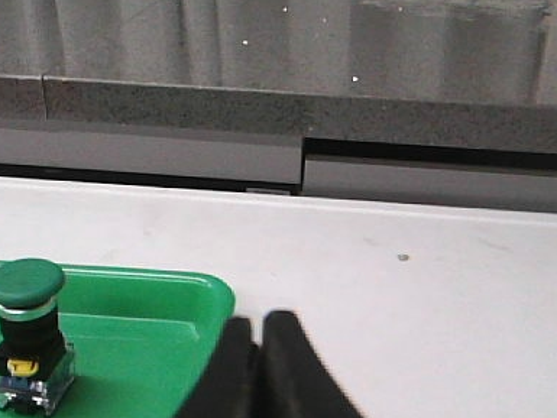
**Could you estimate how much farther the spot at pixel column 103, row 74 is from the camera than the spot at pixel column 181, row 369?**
Roughly 193 millimeters

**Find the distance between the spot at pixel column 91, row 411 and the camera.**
Roughly 391 millimeters

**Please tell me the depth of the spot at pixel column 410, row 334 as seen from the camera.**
Roughly 460 millimeters

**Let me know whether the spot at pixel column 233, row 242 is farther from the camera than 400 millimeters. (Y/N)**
Y

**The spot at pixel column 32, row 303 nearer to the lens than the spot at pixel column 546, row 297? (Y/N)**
Y

